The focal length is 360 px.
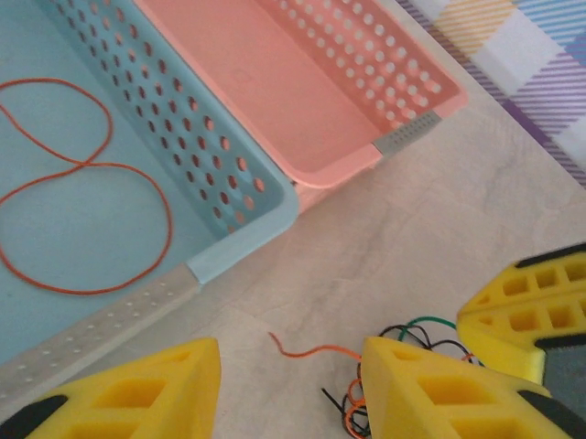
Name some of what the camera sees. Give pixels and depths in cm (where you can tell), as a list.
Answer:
- blue basket [230,248]: 14.3 cm
- orange cable [86,164]

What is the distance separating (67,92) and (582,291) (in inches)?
12.10

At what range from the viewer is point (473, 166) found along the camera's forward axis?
393mm

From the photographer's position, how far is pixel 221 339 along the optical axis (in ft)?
0.674

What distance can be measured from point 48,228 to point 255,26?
11.10 inches

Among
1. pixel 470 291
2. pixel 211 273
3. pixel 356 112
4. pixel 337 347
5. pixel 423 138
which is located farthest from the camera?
pixel 423 138

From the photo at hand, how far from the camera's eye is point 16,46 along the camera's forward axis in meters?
0.248

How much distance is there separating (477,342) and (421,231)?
0.543 feet

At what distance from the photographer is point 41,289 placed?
18.2cm

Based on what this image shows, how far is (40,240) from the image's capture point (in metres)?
0.193

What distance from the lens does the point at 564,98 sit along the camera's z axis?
503 mm

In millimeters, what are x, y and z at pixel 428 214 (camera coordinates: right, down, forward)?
(128, -6, 325)

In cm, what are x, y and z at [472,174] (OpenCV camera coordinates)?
(19.8, -5.0, 38.4)

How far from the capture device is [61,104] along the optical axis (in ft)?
0.783

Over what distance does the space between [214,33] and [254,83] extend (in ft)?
0.222

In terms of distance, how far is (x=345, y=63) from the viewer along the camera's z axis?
353 mm

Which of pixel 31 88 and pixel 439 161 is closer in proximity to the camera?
pixel 31 88

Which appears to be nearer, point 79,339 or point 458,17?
point 79,339
